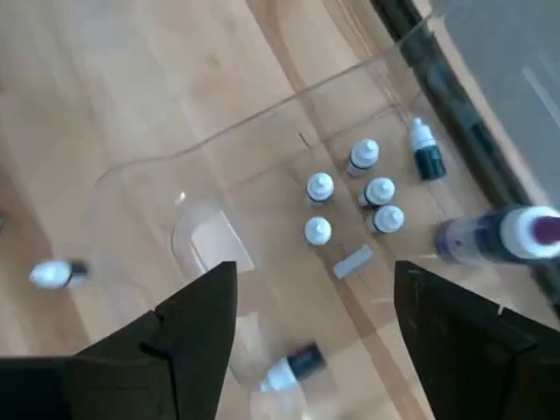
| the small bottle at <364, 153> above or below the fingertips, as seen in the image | above |
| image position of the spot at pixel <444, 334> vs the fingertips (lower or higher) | lower |
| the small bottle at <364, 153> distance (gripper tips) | 0.164 meters |
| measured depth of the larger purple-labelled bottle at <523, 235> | 0.193 meters |
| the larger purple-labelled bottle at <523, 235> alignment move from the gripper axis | right by 0.115 meters; down by 0.024 meters |
